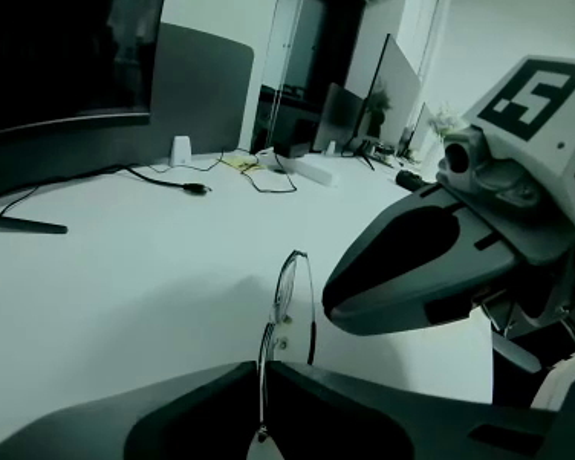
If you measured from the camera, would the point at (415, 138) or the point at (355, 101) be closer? The point at (355, 101), it seems.
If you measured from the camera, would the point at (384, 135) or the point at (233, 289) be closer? The point at (233, 289), it seems.
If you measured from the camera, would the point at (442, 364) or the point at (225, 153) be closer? The point at (442, 364), it seems.
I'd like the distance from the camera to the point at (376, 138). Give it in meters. Close to 1.004 m.
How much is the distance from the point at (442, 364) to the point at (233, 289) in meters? approx 0.222 m
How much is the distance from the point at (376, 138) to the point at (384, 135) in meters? Around 0.092 m.
